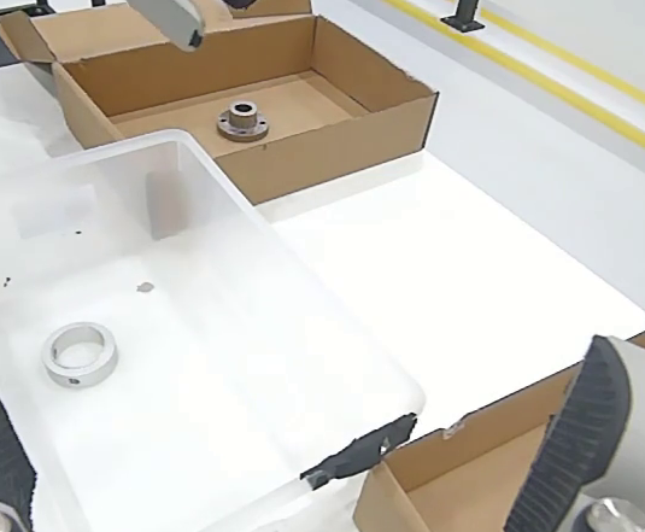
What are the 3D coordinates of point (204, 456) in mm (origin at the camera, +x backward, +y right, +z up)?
(-362, -77, -126)

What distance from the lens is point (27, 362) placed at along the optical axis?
396 mm

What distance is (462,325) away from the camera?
47.1 centimetres

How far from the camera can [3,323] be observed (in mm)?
416

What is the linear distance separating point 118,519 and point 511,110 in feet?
6.775

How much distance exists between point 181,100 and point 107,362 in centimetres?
38.3

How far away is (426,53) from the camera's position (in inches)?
90.63

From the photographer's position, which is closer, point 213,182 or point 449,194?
point 213,182

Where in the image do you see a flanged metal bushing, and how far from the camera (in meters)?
(244, 121), 0.619 meters

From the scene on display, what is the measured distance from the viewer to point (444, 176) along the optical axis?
623 millimetres

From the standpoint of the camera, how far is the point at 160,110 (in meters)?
0.658

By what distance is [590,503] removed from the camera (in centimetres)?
7.8

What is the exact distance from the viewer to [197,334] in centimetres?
42.9

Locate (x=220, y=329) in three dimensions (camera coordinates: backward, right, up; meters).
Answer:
(-0.435, -0.079, -0.054)

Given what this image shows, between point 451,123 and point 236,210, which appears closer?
point 236,210

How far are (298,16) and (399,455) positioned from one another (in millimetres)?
578

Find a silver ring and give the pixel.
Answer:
(78, 351)

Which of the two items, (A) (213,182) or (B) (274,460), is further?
(A) (213,182)

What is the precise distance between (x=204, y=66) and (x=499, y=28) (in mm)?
2030

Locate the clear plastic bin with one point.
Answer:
[288,262]
